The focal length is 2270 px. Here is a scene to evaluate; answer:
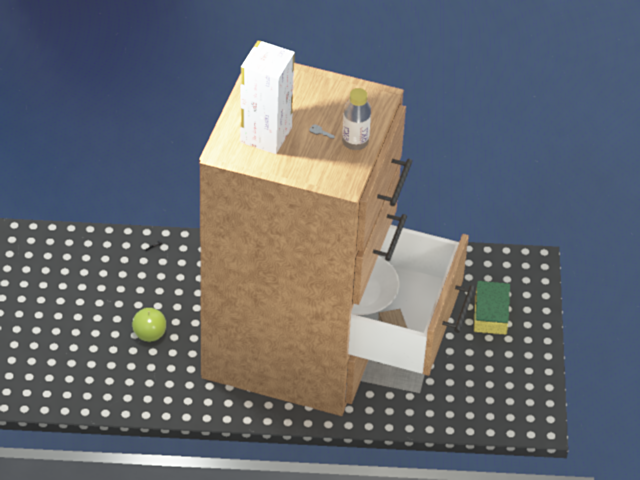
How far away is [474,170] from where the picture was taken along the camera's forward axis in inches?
223.08

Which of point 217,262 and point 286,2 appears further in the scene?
point 286,2

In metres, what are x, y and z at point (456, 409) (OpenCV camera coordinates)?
(0.258, 0.320, 4.294)

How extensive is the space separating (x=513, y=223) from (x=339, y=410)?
55.47 inches

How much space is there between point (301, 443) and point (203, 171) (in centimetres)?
64.3

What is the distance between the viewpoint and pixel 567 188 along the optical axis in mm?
5637

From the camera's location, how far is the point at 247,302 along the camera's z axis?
411.1cm

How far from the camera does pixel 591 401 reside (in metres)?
5.200

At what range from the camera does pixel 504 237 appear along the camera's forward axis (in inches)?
217.41

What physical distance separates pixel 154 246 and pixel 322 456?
79.3 centimetres

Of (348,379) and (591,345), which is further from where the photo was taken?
(591,345)

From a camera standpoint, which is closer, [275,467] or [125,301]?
[275,467]

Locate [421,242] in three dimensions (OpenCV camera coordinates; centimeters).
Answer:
(18.9, 0.5, 423.8)

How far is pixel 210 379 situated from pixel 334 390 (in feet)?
0.831

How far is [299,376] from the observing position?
422.4 cm

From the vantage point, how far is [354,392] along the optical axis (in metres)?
4.272

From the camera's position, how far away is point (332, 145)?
3.911 metres
